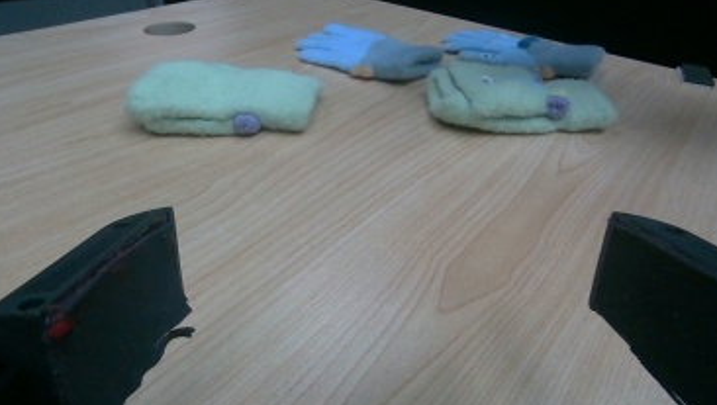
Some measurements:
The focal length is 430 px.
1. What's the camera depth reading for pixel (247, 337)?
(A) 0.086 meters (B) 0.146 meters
B
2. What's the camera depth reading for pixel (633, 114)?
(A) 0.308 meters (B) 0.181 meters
A
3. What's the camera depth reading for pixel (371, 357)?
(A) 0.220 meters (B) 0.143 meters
B
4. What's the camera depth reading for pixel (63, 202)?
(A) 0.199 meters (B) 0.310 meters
A
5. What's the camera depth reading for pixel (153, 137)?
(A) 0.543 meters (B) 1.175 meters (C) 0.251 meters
C
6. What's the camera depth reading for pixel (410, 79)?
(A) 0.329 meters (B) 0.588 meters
A
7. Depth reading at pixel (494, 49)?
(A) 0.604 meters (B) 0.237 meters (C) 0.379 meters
C
